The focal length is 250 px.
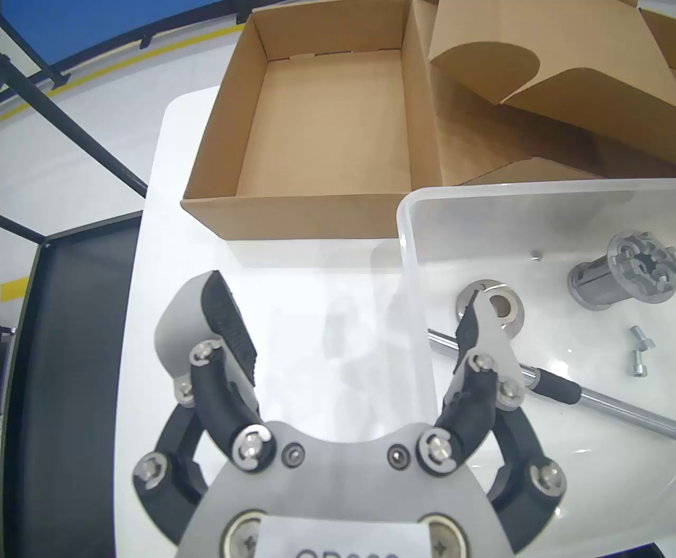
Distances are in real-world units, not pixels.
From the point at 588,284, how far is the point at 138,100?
84.60 inches

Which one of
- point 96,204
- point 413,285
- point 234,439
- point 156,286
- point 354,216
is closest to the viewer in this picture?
point 234,439

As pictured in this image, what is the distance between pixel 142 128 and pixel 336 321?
1.77 m

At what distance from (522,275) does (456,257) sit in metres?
0.06

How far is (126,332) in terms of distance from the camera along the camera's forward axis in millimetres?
265

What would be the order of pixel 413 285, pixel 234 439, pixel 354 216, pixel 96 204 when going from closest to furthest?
pixel 234 439 < pixel 413 285 < pixel 354 216 < pixel 96 204

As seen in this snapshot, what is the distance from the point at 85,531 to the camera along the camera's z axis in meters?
0.36

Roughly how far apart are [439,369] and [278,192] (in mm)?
250

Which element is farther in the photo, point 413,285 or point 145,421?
point 145,421

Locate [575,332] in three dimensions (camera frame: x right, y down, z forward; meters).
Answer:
(0.213, 0.046, 0.212)

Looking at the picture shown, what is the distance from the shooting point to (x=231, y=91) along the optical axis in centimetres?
28.7

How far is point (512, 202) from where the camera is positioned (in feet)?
0.56

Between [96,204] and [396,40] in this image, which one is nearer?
[396,40]

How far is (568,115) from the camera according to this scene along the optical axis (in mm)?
172

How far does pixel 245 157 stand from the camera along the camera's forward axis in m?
0.32

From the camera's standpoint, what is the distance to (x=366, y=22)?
31.4cm

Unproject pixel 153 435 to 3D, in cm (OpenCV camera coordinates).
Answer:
(-17.4, 14.8, 23.0)

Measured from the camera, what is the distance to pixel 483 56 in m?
0.16

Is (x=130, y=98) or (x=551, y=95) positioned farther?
(x=130, y=98)

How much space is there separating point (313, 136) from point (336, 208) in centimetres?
15.5

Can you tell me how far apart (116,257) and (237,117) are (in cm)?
47.3

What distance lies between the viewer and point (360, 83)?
0.33 meters

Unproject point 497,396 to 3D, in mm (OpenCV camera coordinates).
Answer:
(51, 36, 77)
